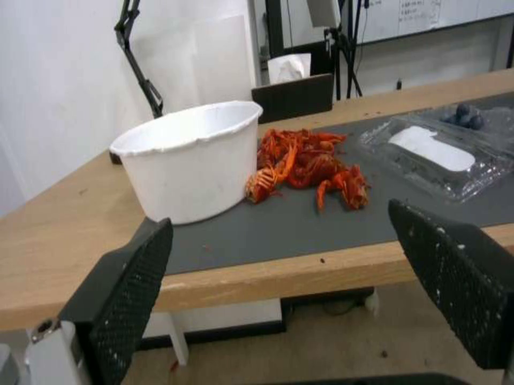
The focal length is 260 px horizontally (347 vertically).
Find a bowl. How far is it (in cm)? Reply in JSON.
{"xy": [187, 160], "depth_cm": 31.6}
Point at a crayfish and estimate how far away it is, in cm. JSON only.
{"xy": [308, 163], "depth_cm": 38.4}
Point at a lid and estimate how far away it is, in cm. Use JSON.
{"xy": [433, 153], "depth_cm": 34.5}
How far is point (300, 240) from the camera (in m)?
0.289
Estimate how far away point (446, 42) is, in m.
2.724
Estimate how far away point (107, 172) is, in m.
0.618
